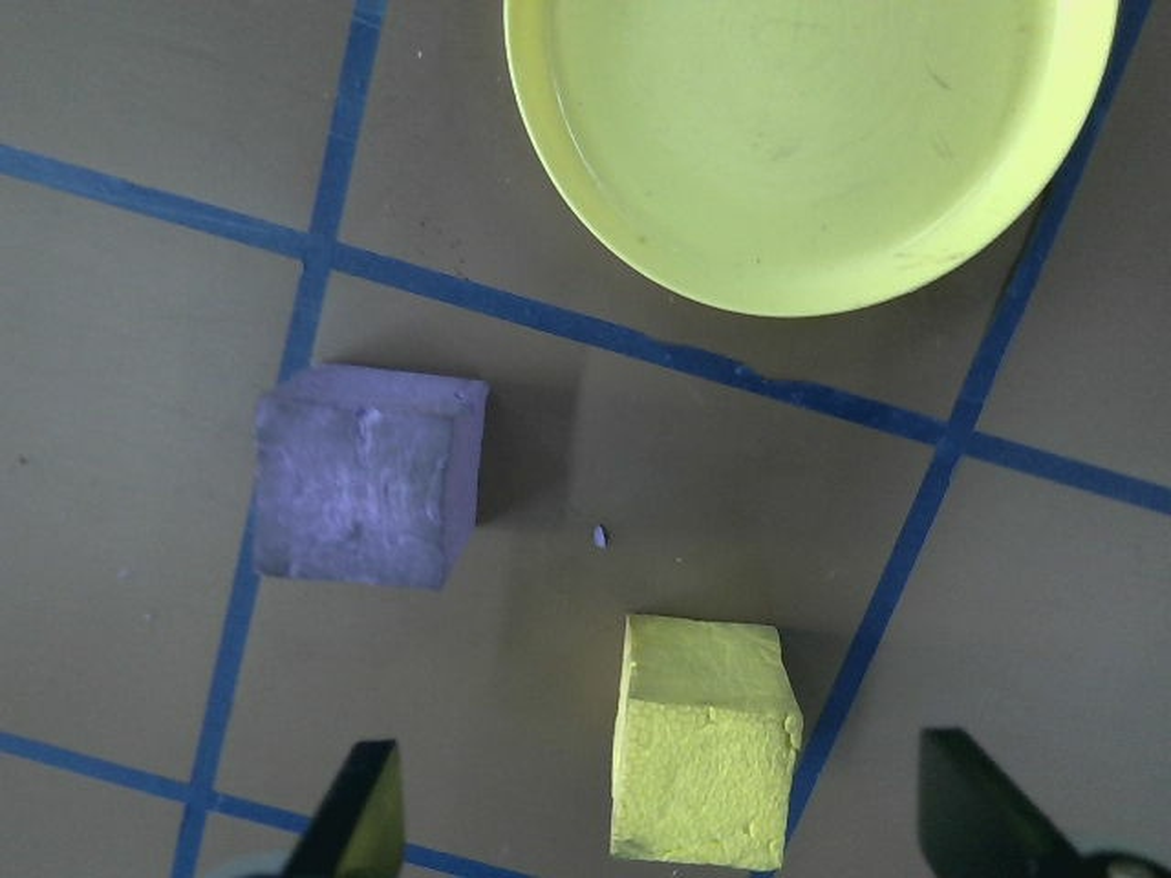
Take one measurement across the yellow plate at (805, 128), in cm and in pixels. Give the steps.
Real size: about 16.4 cm
Edge pixels: (538, 159), (1063, 159)
Size in the image = 1063 - 538 = 525 px
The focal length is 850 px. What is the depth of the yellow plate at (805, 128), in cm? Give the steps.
Depth = focal length * real size / size in the image = 850 * 16.4 / 525 = 26.6 cm
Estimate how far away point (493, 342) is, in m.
0.304
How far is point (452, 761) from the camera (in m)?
0.350
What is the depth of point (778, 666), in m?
0.300
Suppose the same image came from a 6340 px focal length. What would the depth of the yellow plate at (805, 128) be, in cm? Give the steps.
Depth = focal length * real size / size in the image = 6340 * 16.4 / 525 = 198.0 cm
